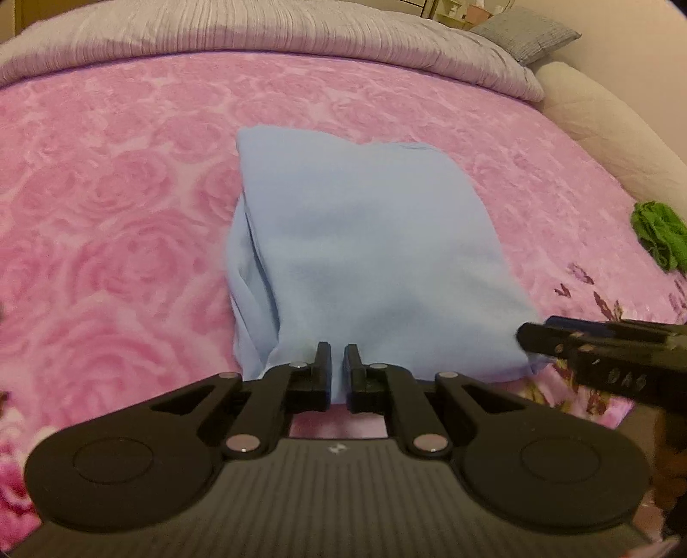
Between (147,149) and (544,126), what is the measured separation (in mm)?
1080

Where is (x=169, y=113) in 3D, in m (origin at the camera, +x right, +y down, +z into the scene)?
(-0.231, -0.223, 0.347)

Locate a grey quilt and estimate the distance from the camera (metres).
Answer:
[257, 30], 0.547 metres

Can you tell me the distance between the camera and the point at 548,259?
0.32 metres

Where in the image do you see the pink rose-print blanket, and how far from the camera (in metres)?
(115, 223), 0.214 metres

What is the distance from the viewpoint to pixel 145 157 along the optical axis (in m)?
0.28

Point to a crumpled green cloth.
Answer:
(659,234)

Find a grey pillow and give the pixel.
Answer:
(526, 31)

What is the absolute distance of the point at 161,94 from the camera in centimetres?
37.9

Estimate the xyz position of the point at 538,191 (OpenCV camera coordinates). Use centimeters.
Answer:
(33.5, -14.4, 44.9)

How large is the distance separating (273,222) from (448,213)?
0.439ft

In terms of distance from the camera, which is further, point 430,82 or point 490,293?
point 430,82

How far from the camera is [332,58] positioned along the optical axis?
0.66 m

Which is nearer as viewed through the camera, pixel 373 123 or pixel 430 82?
pixel 373 123

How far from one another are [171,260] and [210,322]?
6.1cm

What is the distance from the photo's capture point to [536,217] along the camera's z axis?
0.38 meters

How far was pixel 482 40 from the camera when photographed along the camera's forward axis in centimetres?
85.4

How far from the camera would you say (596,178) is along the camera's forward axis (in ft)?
2.11

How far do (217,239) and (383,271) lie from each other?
13.1 centimetres

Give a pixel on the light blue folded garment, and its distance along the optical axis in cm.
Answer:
(369,262), 17.9 cm

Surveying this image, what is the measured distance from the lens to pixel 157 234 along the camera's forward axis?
21.8cm

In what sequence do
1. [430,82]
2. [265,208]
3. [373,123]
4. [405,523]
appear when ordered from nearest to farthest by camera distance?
[405,523] < [265,208] < [373,123] < [430,82]
